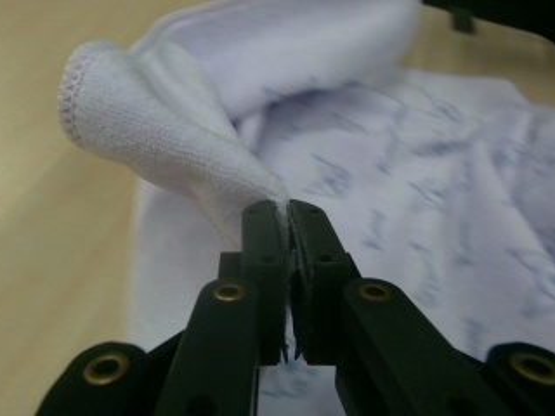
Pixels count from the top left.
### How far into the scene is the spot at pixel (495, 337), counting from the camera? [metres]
0.167

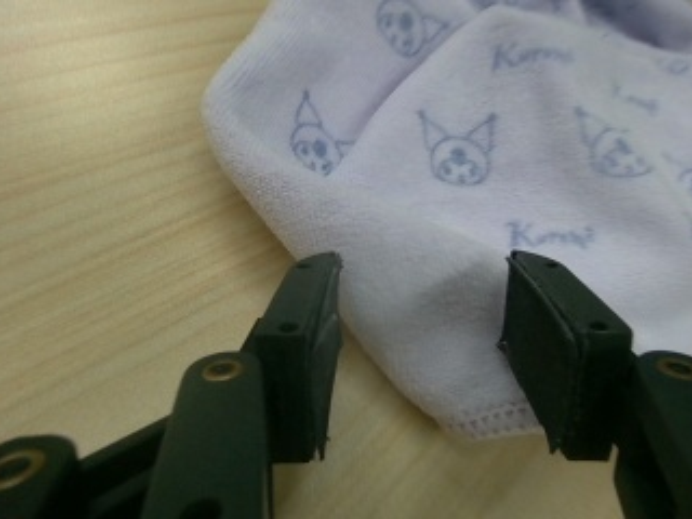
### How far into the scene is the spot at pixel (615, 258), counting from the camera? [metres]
0.129

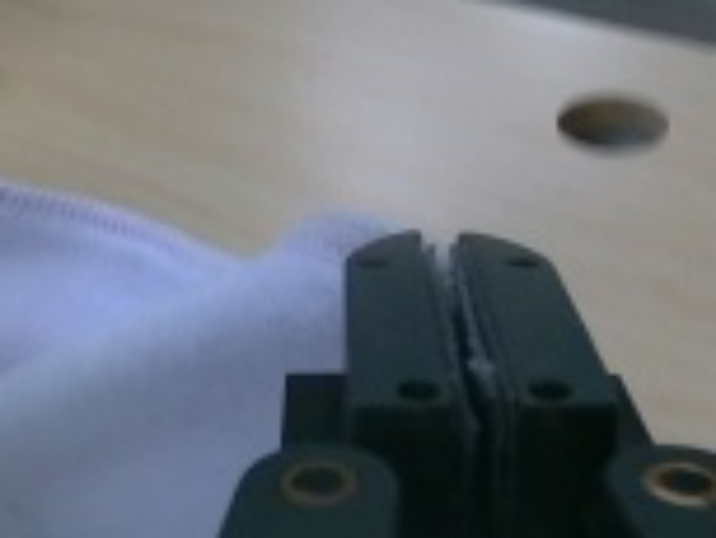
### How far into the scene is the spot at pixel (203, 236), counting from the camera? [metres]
0.426

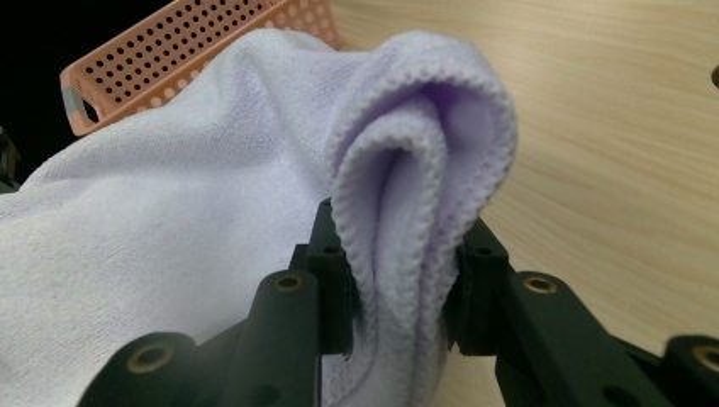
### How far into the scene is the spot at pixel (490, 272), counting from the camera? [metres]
0.076

